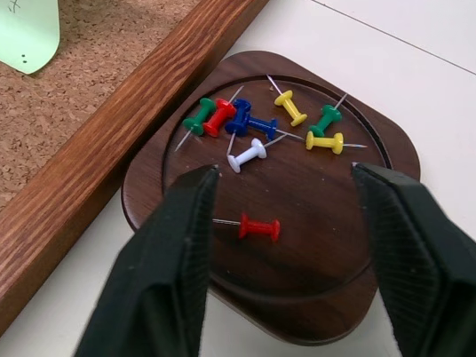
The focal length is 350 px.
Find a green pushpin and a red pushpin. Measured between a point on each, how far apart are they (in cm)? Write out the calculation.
Green pushpin: at (193, 123), depth ≈ 12.4 cm
Red pushpin: at (269, 228), depth ≈ 11.4 cm
Difference in the image plane ≈ 4.4 cm
Depth difference = 12.4 - 11.4 = 1.0 cm
Straight-line distance = √(difference in the image plane² + depth difference²) = √(4.4² + 1.0²) = 4.5 cm
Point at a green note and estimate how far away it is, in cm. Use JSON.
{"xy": [15, 19], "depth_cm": 13.3}
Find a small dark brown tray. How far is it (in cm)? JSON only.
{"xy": [306, 286], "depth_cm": 10.8}
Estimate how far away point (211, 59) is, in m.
0.15
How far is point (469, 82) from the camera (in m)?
0.18
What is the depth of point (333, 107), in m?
0.14
